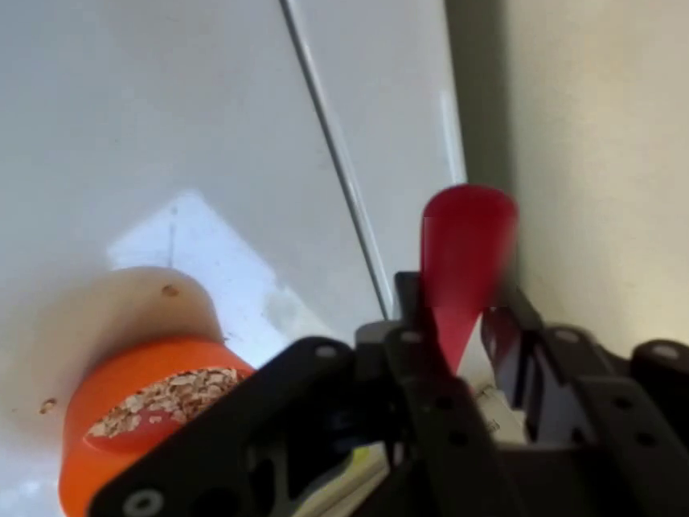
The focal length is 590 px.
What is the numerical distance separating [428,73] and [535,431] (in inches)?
9.70

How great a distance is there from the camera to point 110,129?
255 mm

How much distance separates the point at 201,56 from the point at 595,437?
22.9 cm

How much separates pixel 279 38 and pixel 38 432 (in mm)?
240

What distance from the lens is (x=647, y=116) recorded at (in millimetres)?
321

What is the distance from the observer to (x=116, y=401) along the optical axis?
276 mm

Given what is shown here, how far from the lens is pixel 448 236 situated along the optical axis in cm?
14.3

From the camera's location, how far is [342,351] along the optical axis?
0.121 metres

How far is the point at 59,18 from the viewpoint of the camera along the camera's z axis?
224 mm

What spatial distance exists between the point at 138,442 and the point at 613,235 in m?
0.336

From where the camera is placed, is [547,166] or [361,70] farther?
[547,166]

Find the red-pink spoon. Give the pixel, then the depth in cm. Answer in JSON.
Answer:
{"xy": [469, 248], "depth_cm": 14.4}

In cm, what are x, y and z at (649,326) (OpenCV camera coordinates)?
(22.2, 4.9, 43.2)

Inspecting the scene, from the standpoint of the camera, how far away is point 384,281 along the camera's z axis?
40.9 centimetres

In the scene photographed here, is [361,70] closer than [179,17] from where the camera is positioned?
No

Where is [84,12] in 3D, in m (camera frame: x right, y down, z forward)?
(-0.101, -0.096, 0.227)

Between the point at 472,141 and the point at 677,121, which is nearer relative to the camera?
the point at 677,121

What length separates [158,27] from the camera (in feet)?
0.800
